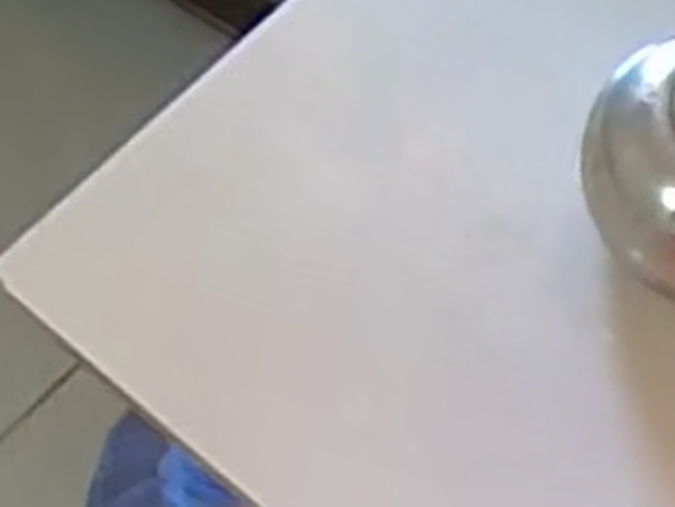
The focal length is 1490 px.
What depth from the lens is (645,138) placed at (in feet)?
2.224

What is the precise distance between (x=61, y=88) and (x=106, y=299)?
132.2 cm

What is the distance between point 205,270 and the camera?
2.701 feet

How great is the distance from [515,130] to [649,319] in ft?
1.104

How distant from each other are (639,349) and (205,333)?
0.225m

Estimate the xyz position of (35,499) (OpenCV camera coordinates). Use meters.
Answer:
(-0.292, 0.239, 1.461)

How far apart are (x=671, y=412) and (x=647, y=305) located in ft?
0.169

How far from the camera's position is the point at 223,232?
831 mm

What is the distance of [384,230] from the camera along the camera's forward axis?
0.941m

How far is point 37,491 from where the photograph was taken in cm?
146.3

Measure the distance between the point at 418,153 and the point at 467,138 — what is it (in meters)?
0.046

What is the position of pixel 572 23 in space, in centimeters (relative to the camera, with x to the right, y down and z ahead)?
(15.9, -15.5, 100.1)

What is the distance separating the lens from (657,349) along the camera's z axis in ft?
2.254

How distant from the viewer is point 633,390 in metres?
0.691

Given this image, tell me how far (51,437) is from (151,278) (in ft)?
2.407

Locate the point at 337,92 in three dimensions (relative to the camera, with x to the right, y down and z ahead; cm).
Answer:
(0.0, -9.4, 87.3)

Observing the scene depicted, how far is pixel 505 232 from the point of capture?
1006 mm

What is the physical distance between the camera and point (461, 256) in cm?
96.8
